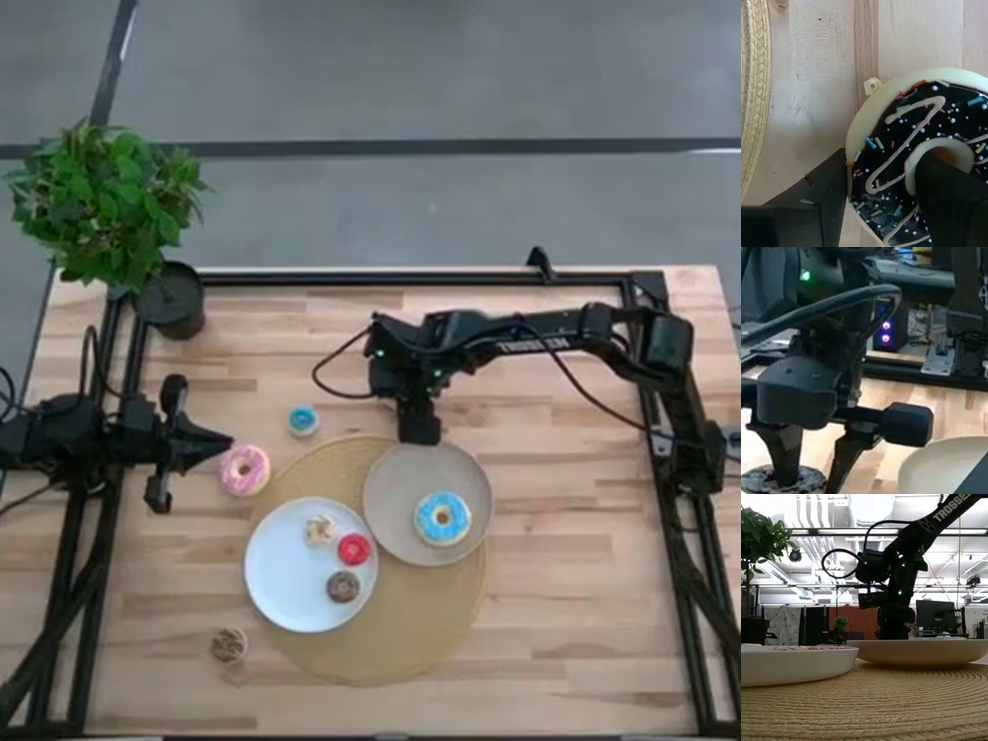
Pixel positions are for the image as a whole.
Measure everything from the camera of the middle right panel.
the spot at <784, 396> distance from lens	31.4 cm
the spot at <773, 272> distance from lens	28.9 cm
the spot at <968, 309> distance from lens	67.9 cm
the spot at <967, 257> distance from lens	62.4 cm
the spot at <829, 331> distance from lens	34.4 cm
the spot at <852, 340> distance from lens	35.0 cm
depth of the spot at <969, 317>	69.1 cm
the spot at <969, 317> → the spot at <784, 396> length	44.7 cm
